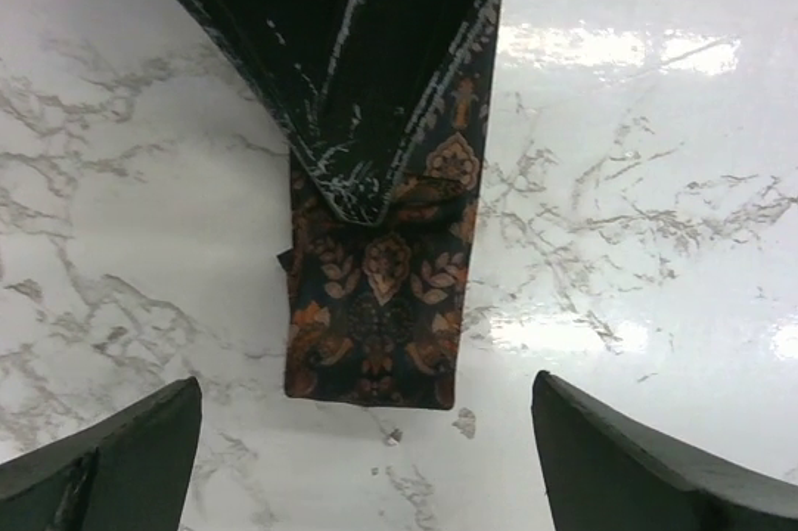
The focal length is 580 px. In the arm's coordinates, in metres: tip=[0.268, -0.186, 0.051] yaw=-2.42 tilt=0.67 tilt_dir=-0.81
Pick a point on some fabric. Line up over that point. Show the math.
Fabric: pixel (373, 291)
Where the gripper would land: (368, 366)
Error right in the picture: about 0.001 m
Error up in the picture: about 0.022 m
Picture right, in the arm's axes = (cos(yaw), sin(yaw)) = (cos(-2.42), sin(-2.42)) = (-0.751, -0.661)
Picture up, in the arm's axes = (-sin(yaw), cos(yaw)) = (0.661, -0.751)
Move = error right * picture right + error up * picture up = 0.001 * (-0.751, -0.661) + 0.022 * (0.661, -0.751) = (0.014, -0.017) m
Target = tip + move = (0.268, -0.186) + (0.014, -0.017) = (0.282, -0.203) m
Distance to move = sqrt(0.014^2 + (-0.017)^2) = 0.022 m
Lined up before the move (within 0.02 m)? 0.022 >= 0.02, so no
